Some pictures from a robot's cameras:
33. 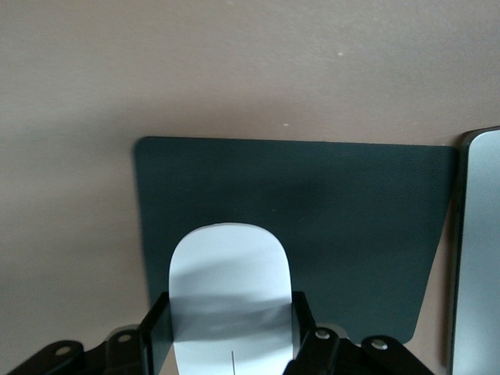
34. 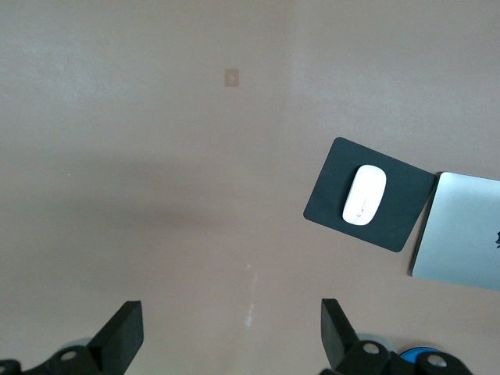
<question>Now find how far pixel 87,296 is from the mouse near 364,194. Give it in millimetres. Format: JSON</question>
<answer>{"result_mm": 577}</answer>
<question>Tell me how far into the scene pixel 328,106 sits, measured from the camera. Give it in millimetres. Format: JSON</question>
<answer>{"result_mm": 531}</answer>
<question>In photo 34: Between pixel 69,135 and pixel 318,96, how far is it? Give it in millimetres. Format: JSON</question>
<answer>{"result_mm": 452}</answer>
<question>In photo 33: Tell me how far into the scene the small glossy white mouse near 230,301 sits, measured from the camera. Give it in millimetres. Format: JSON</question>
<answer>{"result_mm": 143}</answer>
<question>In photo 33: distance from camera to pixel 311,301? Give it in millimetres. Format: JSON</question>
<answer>{"result_mm": 228}</answer>
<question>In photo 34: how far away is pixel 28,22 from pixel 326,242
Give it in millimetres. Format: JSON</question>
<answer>{"result_mm": 649}</answer>
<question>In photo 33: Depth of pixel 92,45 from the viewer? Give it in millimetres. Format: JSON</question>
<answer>{"result_mm": 170}</answer>
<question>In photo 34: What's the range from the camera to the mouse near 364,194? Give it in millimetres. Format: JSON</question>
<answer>{"result_mm": 537}</answer>
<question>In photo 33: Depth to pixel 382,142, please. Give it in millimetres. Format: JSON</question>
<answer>{"result_mm": 190}</answer>
